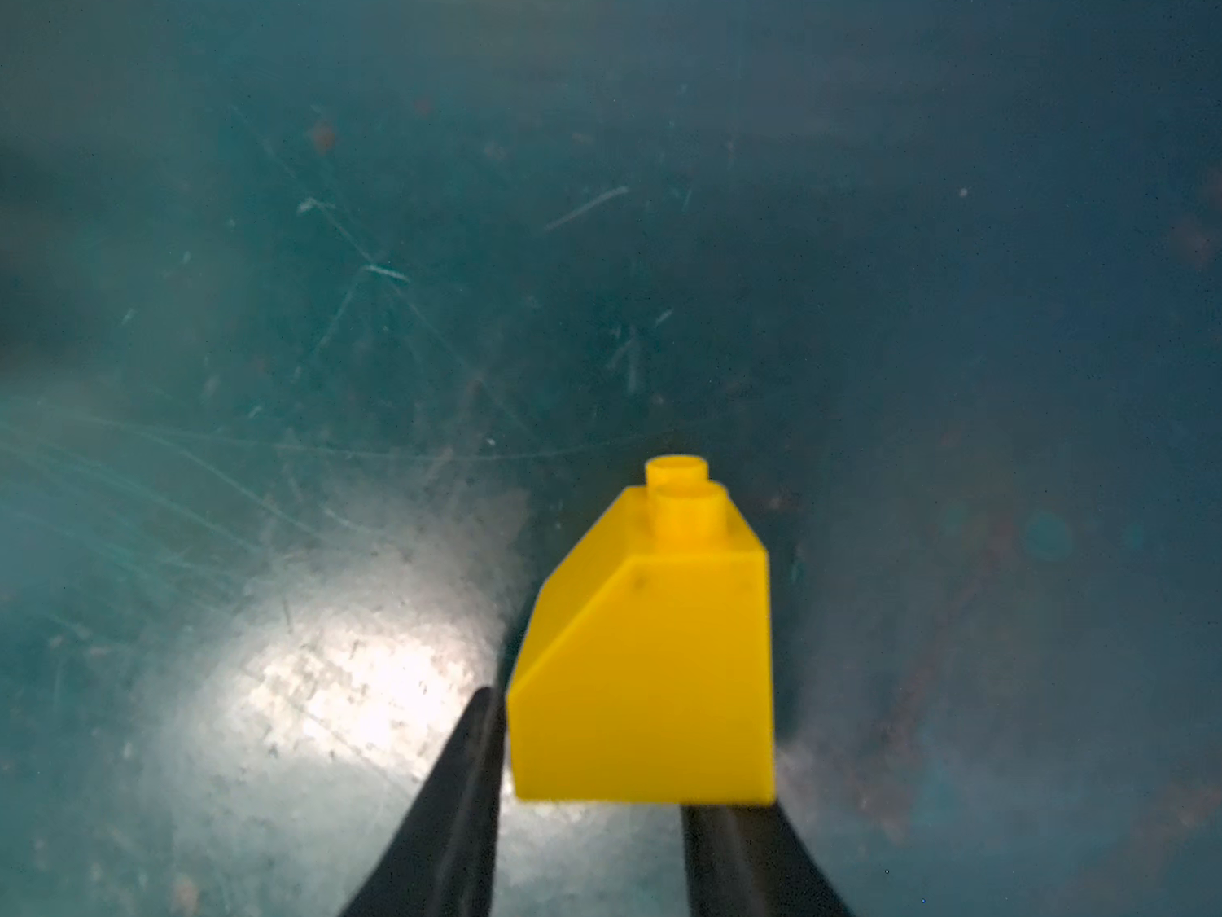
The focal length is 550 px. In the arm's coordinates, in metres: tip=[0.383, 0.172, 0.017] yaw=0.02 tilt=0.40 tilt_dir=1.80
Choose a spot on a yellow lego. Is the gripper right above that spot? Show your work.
Yellow lego: at (637, 701)
Going straight down, the gripper lands at: (568, 700)
Offset right in the image ≈ 0.011 m
Offset up in the image ≈ 0.020 m
Image right, in the arm's axes = (cos(yaw), sin(yaw)) = (cos(0.02), sin(0.02)) = (1.000, 0.020)
Image up, in the arm's axes = (-sin(yaw), cos(yaw)) = (-0.020, 1.000)
Move = offset right * image right + offset up * image up = 0.011 * (1.000, 0.020) + 0.020 * (-0.020, 1.000) = (0.011, 0.020) m
Goal = tip + move = (0.383, 0.172) + (0.011, 0.020) = (0.394, 0.192) m
Distance to move = sqrt(0.011^2 + 0.020^2) = 0.023 m
Lined up (within 0.02 m)? 0.023 >= 0.02, so no
